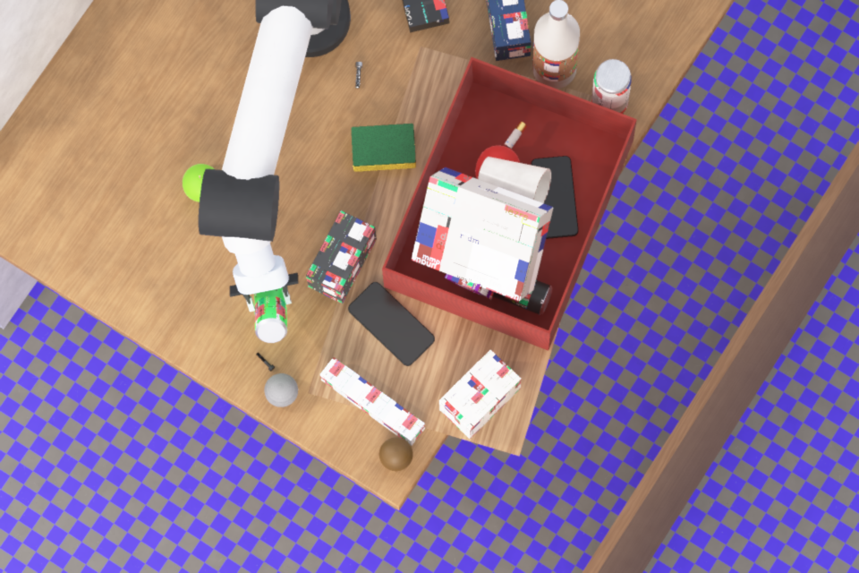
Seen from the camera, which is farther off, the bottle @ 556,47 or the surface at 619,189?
the surface at 619,189
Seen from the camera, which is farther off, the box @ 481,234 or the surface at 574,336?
the surface at 574,336
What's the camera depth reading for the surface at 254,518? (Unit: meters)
approximately 5.96 meters
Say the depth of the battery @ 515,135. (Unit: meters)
approximately 5.28 meters
